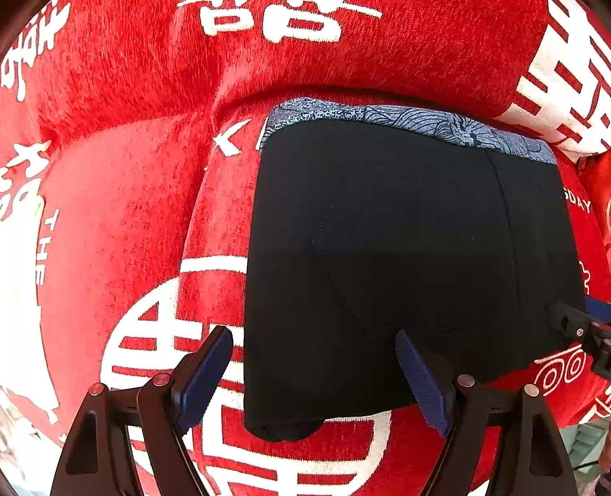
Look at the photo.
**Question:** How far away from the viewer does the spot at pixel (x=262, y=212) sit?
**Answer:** about 14.0 centimetres

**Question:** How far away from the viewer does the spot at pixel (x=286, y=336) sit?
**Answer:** about 11.4 centimetres

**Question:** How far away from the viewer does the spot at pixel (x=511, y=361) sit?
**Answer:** about 10.6 centimetres

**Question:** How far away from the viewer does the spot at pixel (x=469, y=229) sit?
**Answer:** about 13.4 centimetres

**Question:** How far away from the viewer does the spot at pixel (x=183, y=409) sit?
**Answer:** about 6.0 centimetres

